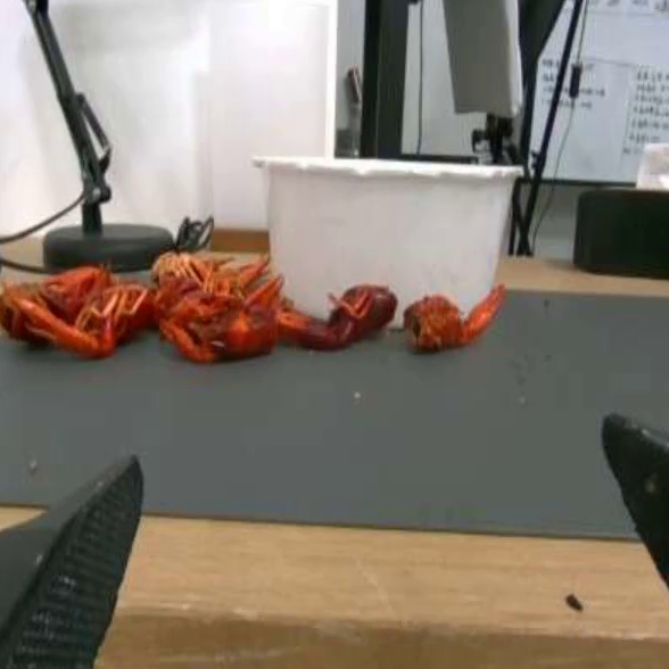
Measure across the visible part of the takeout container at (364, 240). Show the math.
True span ≈ 17.7 cm
Edge pixels: (270, 235), (501, 248)
Span in the image = √((501 − 270)² + (248 − 235)²) = 231 px
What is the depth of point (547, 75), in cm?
223.5
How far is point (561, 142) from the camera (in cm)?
230.3
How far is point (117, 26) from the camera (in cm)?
71.3
